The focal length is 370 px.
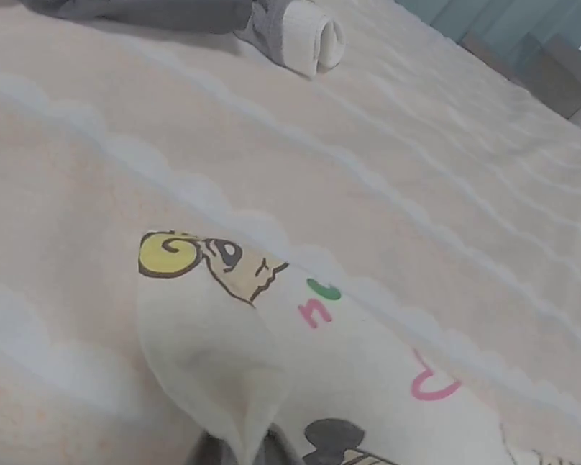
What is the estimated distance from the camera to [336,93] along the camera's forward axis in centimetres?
26.6

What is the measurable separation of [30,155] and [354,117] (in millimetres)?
207

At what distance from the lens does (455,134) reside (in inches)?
14.49

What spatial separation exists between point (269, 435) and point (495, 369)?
154 millimetres

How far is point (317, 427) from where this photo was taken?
9.4cm

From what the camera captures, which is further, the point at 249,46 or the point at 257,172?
the point at 249,46

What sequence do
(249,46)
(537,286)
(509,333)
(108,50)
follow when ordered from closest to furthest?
(108,50)
(509,333)
(249,46)
(537,286)

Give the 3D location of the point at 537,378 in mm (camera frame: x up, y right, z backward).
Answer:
(-89, 154, -202)

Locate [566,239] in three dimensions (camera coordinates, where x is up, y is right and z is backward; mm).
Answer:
(-8, 298, -357)

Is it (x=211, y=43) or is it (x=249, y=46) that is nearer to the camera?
(x=211, y=43)

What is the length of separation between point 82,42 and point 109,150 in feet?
0.257

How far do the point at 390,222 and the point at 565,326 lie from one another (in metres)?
0.192

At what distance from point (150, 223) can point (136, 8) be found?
0.419 feet

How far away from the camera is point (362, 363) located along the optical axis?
107mm

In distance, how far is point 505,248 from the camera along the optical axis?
27.1 centimetres

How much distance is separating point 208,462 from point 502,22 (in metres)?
1.566

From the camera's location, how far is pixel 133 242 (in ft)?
0.369

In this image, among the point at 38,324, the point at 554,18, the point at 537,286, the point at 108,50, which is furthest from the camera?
the point at 554,18

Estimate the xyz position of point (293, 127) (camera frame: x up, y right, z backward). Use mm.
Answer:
(59, 2, -206)

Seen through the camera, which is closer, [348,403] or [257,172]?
[348,403]

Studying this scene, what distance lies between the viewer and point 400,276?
0.180 meters

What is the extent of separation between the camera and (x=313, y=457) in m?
0.091

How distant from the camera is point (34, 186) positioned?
10.4 centimetres
